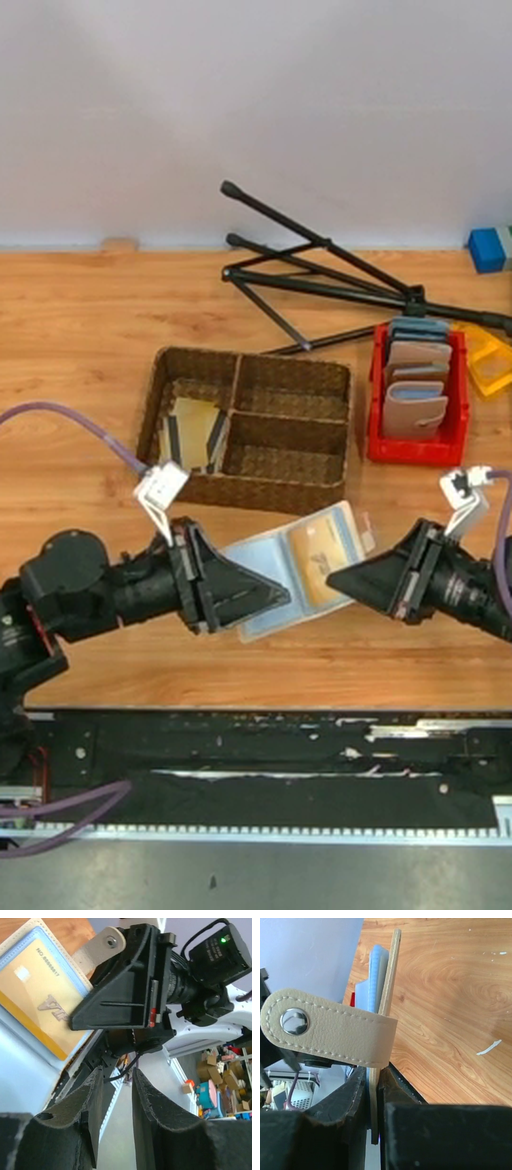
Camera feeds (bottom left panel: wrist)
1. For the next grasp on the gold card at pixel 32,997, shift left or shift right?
Left.
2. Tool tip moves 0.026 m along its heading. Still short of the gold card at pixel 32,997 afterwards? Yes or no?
Yes.
